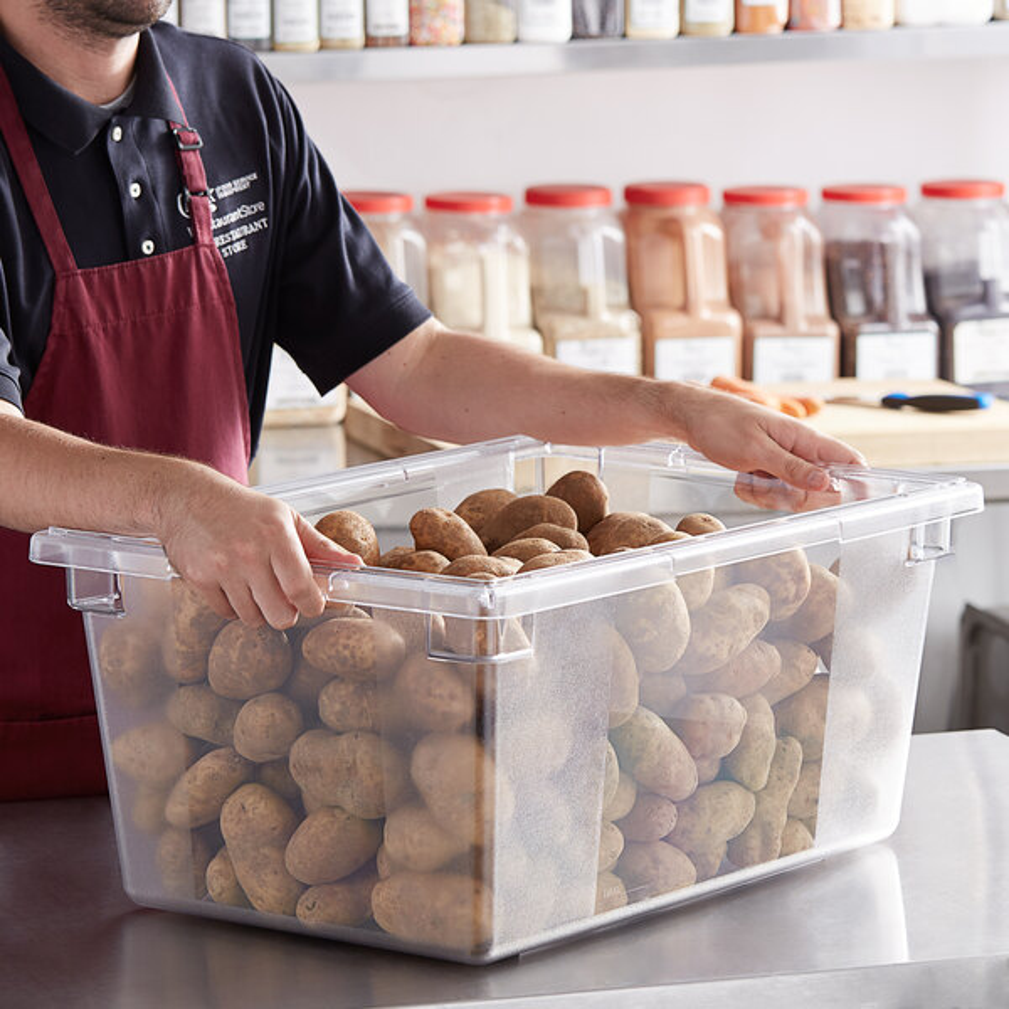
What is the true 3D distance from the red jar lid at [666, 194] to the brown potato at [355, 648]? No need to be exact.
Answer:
1.9 m.
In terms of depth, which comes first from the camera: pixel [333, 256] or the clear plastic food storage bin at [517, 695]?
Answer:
The clear plastic food storage bin at [517, 695].
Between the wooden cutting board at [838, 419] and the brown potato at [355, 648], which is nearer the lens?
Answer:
The brown potato.
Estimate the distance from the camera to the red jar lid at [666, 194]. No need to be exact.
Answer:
3.8 m.
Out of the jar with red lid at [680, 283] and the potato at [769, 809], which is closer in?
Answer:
The potato.
